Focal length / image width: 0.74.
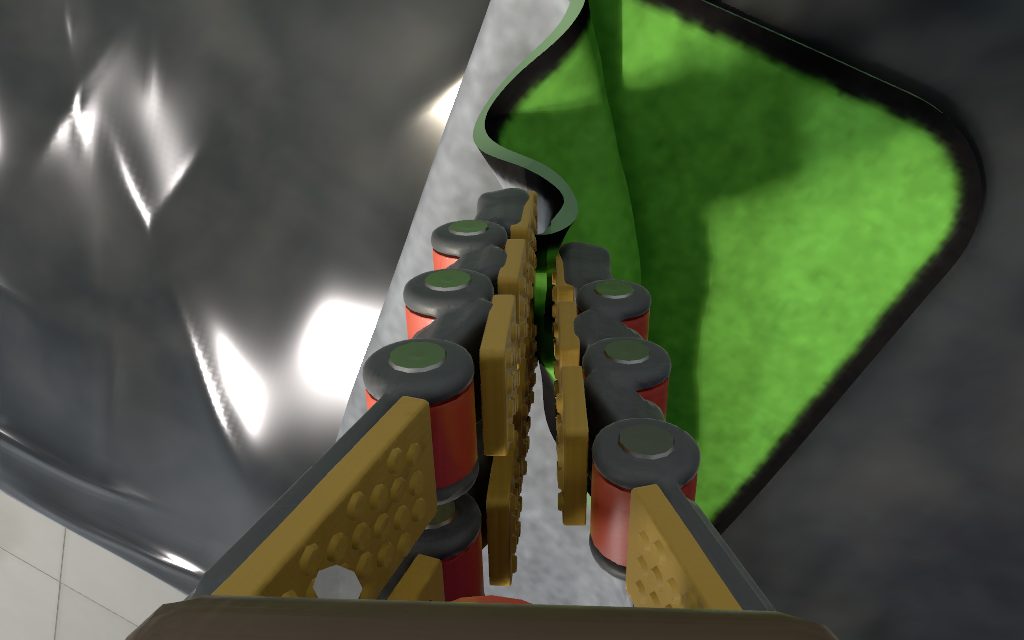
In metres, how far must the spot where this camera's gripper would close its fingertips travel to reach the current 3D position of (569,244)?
0.018

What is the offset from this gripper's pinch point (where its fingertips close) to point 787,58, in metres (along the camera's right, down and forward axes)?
(0.068, -0.069, 0.039)

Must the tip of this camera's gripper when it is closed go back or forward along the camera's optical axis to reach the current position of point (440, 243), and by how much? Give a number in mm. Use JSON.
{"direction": "back", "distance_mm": 24}

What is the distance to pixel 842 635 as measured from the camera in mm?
290

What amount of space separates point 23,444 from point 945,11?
16.89 inches

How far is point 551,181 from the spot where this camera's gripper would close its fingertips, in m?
0.032

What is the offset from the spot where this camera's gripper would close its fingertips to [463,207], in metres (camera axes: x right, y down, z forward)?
(-0.022, -0.034, 0.075)

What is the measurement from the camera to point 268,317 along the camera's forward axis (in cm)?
30.6

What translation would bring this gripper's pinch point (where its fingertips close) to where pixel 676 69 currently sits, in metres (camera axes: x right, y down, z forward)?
(0.040, -0.069, 0.049)

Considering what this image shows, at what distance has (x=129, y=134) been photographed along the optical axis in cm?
28.7

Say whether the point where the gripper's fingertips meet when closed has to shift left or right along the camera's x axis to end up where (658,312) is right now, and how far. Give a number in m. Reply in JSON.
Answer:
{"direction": "right", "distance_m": 0.041}

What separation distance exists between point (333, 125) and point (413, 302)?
160 mm

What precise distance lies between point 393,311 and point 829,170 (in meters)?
0.149

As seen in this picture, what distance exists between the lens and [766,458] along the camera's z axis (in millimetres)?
262

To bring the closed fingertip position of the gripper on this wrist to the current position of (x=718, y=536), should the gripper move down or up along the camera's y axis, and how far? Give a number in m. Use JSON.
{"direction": "down", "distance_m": 0.030}

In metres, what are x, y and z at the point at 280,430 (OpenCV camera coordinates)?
(-0.100, 0.048, 0.331)

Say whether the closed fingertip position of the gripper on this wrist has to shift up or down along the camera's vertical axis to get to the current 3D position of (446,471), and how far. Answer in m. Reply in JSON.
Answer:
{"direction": "down", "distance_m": 0.023}

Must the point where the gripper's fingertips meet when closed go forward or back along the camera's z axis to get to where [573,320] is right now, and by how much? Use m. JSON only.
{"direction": "back", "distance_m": 0.026}

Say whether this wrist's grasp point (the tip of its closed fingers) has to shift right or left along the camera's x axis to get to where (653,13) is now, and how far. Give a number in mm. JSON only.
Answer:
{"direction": "right", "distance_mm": 32}

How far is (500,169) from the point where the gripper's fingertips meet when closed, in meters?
0.044
